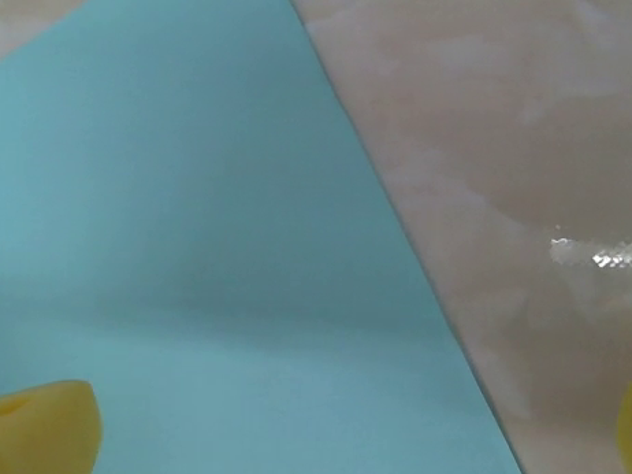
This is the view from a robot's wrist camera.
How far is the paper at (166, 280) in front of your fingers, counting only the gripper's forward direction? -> Close to 3.3cm.
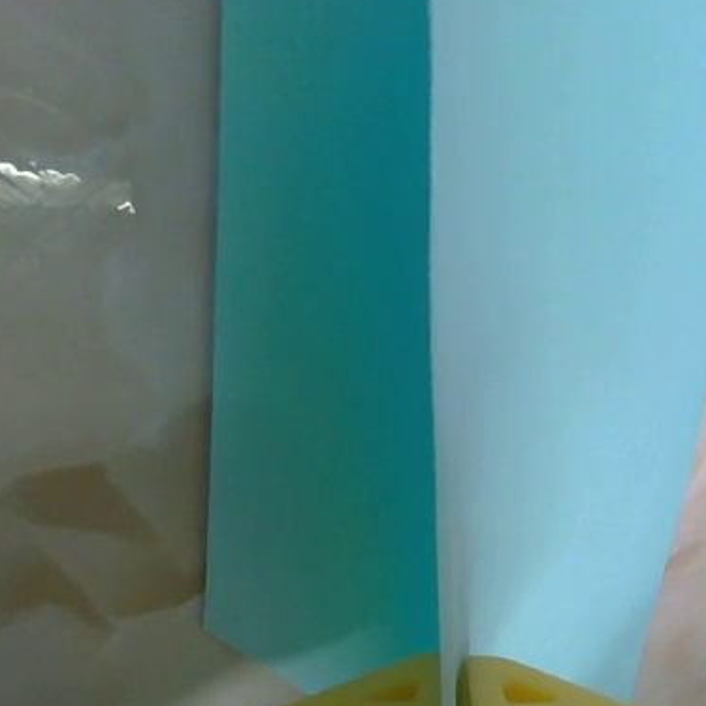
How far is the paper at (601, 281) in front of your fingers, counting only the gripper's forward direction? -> Close to 4.6cm.
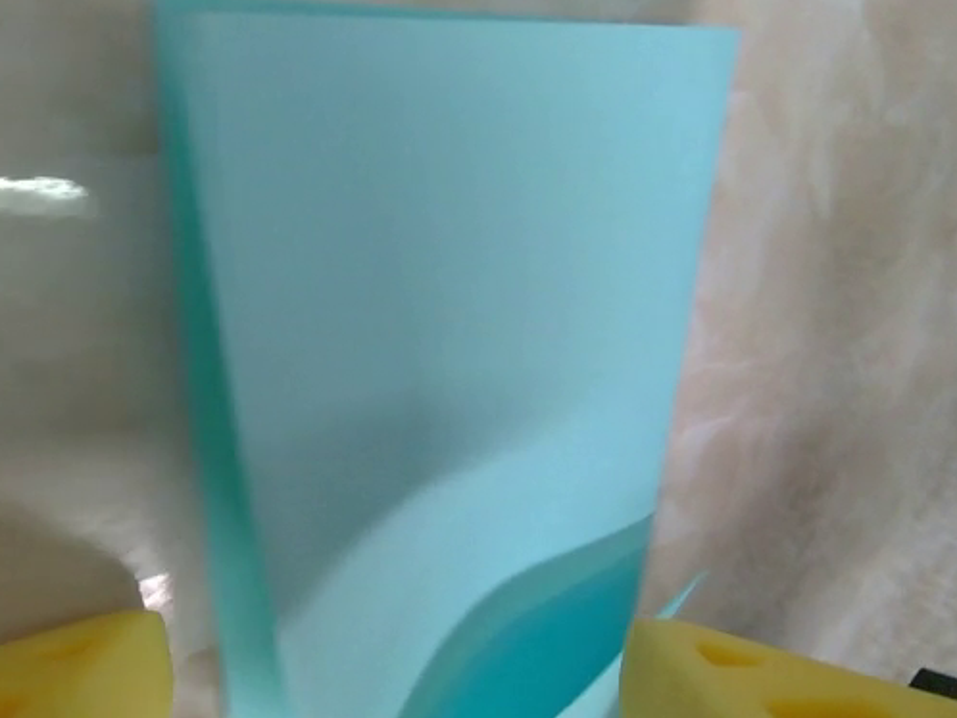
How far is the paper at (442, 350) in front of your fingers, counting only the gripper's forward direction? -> Close to 3.3cm.
